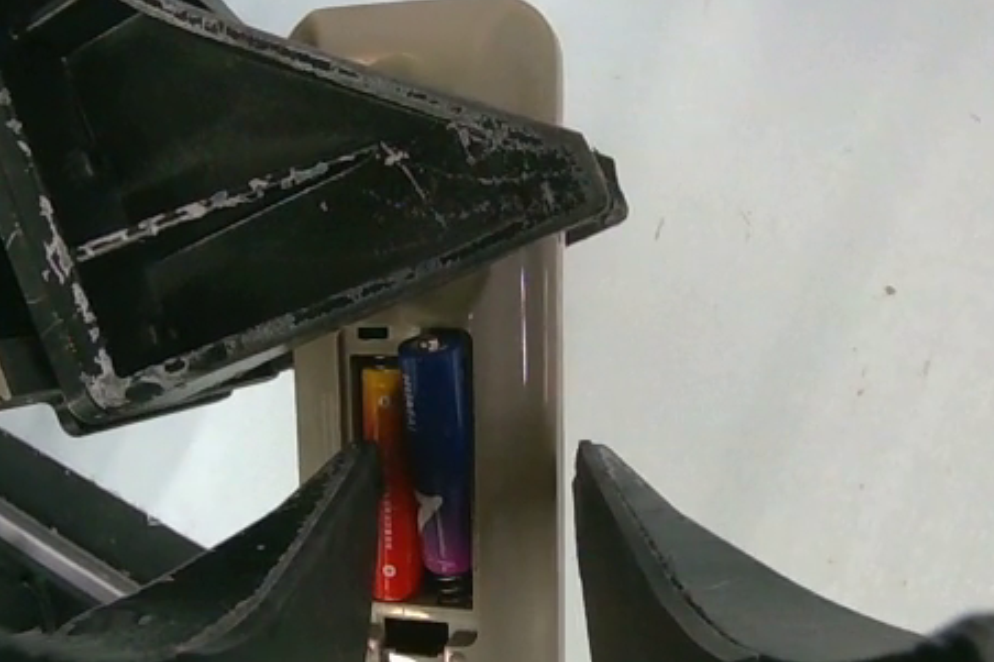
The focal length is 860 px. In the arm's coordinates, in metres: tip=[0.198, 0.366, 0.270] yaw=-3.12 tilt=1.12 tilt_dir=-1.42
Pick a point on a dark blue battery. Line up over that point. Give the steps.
Dark blue battery: pixel (436, 359)
Going straight down, the gripper lands at: (475, 463)
Gap right in the image ≈ -0.005 m
Gap up in the image ≈ 0.017 m
Image right, in the arm's axes = (cos(yaw), sin(yaw)) = (cos(-3.12), sin(-3.12)) = (-1.000, -0.022)
Image up, in the arm's axes = (-sin(yaw), cos(yaw)) = (0.022, -1.000)
Move = gap right × image right + gap up × image up = -0.005 × (-1.000, -0.022) + 0.017 × (0.022, -1.000) = (0.005, -0.017) m
Target = tip + move = (0.198, 0.366) + (0.005, -0.017) = (0.203, 0.349) m
Length of the move = √(0.005² + (-0.017)²) = 0.018 m
Already lined up (within 0.02 m)? 0.018 < 0.02, so yes
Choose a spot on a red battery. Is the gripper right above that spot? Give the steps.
Red battery: pixel (381, 399)
Going straight down, the gripper lands at: (475, 463)
Gap right in the image ≈ -0.017 m
Gap up in the image ≈ 0.011 m
Image right, in the arm's axes = (cos(yaw), sin(yaw)) = (cos(-3.12), sin(-3.12)) = (-1.000, -0.022)
Image up, in the arm's axes = (-sin(yaw), cos(yaw)) = (0.022, -1.000)
Move = gap right × image right + gap up × image up = -0.017 × (-1.000, -0.022) + 0.011 × (0.022, -1.000) = (0.017, -0.011) m
Target = tip + move = (0.198, 0.366) + (0.017, -0.011) = (0.215, 0.355) m
Length of the move = √(0.017² + (-0.011)²) = 0.02025 m
Lined up (within 0.02 m)? 0.02025 ≥ 0.02, so no
